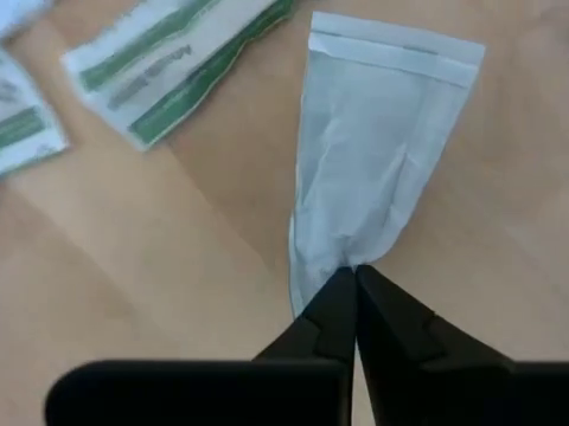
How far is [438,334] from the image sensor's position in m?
0.064

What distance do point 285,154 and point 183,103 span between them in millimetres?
32

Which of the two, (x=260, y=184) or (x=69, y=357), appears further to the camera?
(x=69, y=357)

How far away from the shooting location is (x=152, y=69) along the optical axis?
108 mm

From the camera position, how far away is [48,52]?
111mm

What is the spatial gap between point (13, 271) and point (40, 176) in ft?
0.120

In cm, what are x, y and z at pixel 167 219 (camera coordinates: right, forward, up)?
(-3.6, 12.2, -0.2)

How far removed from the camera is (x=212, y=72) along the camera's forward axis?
0.106m

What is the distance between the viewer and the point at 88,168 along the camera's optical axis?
120 millimetres

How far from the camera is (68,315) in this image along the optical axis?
0.138 meters

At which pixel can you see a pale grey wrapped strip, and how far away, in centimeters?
(372,142), 10.6 centimeters

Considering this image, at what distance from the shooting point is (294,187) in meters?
0.114

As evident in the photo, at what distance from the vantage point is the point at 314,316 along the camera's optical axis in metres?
0.073

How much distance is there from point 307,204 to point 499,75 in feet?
0.206

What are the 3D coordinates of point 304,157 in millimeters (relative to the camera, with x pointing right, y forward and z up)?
(6, 110, 16)

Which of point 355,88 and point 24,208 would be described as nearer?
point 355,88

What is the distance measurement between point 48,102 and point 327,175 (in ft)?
0.273
